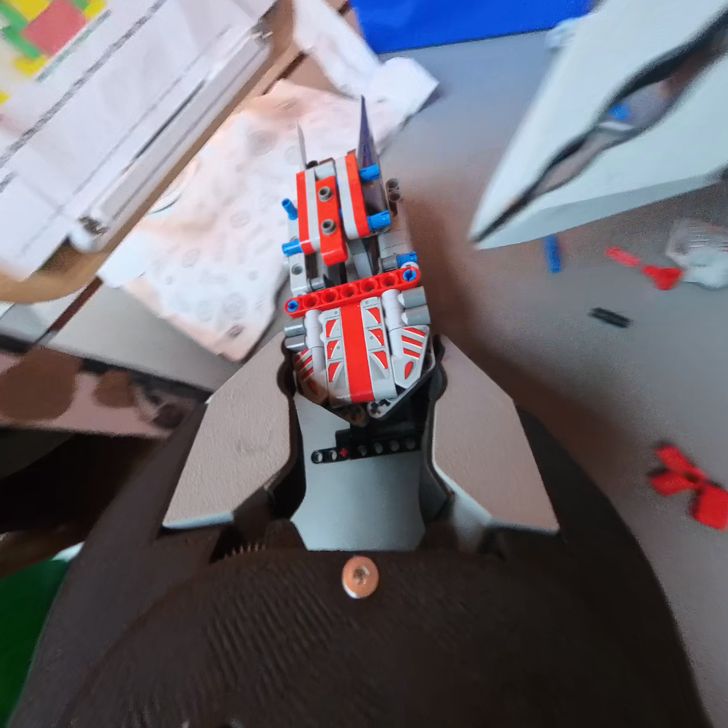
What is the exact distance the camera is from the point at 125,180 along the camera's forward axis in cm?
19.5

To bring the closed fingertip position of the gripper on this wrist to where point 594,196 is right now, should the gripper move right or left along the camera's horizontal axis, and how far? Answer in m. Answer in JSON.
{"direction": "right", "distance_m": 0.073}

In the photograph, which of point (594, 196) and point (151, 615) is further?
point (594, 196)

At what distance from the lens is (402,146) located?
249 millimetres

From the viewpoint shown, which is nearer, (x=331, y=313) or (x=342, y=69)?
(x=331, y=313)

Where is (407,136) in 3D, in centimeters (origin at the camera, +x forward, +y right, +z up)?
(25.2, 3.6, 18.8)

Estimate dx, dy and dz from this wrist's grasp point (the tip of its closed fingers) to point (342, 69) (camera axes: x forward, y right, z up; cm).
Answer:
(14.4, -2.0, 27.0)

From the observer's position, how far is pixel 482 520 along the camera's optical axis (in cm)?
6.2

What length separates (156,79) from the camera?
0.681 ft

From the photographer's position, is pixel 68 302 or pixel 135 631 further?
pixel 68 302

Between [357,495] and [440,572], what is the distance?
0.117 metres

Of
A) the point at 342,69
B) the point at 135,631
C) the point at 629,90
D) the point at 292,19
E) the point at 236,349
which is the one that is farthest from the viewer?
the point at 342,69

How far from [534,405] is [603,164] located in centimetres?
10.1

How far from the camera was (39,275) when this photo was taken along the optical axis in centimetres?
19.5

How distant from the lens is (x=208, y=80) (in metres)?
0.221

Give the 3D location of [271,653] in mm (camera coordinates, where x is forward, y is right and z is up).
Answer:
(42, -13, -40)

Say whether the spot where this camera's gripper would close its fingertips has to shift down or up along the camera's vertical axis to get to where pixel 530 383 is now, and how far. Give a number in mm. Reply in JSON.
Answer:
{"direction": "down", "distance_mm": 25}

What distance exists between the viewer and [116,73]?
197 millimetres

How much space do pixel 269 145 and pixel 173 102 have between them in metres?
0.071

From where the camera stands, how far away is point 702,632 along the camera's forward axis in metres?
0.108

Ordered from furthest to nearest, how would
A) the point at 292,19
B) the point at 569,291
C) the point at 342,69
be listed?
the point at 342,69, the point at 292,19, the point at 569,291

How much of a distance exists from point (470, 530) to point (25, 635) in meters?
0.221

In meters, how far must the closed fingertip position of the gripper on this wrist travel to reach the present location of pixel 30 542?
0.220

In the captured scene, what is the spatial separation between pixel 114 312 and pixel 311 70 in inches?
12.98

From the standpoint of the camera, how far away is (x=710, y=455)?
12.5 centimetres

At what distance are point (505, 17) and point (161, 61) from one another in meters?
0.268

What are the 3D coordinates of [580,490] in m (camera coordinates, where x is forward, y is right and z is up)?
(0.067, 0.048, -0.028)
